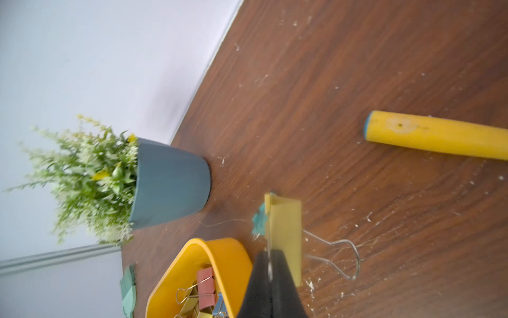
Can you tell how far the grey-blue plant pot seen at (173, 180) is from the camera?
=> 27.2 centimetres
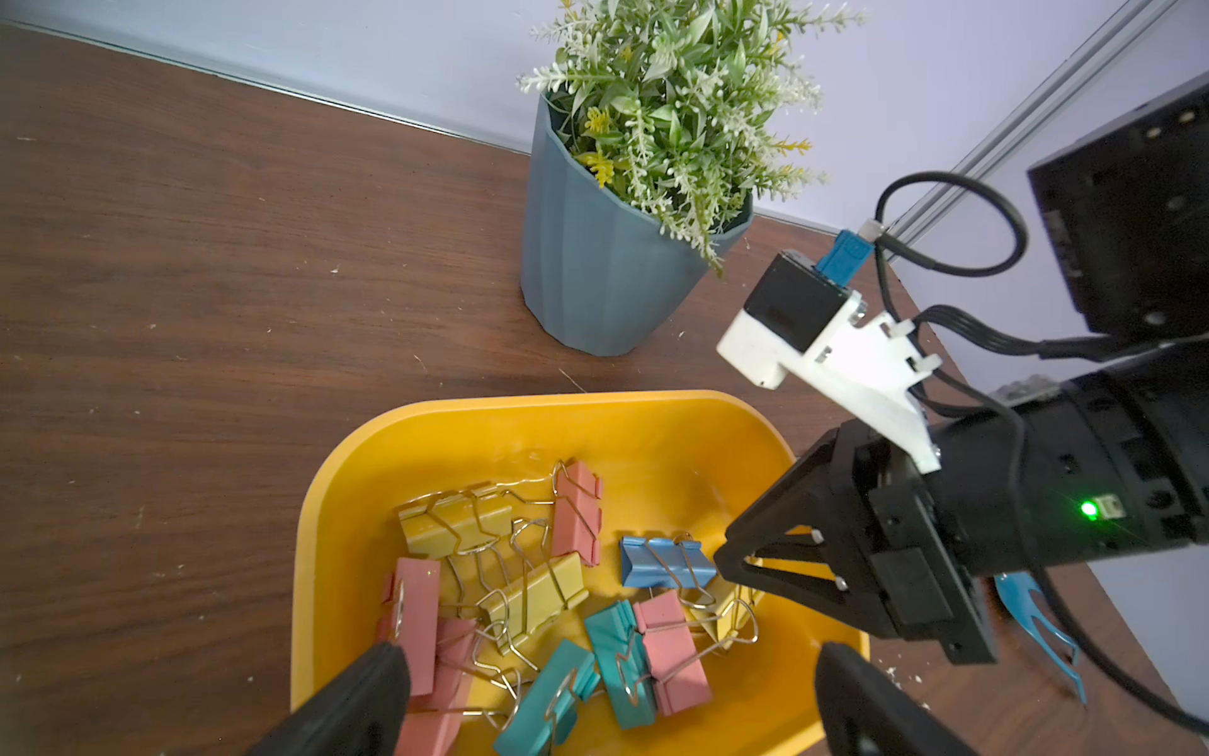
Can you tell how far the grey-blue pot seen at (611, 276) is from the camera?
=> 24.3 centimetres
